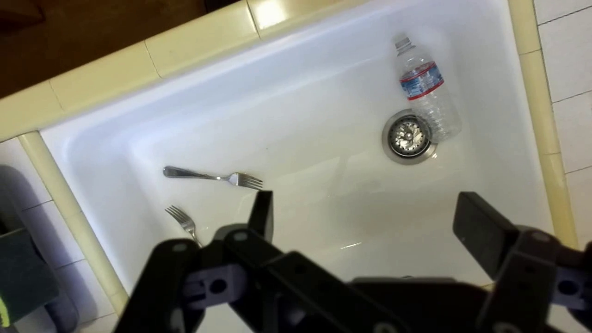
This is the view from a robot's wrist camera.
Input: From the image, estimate how long the plastic bottle really is.
A: 42.8 cm B: 21.2 cm
Output: B
Input: Tell me how far into the scene the plastic bottle sits, measured from the camera.
A: 106.1 cm B: 59.1 cm
Output: B
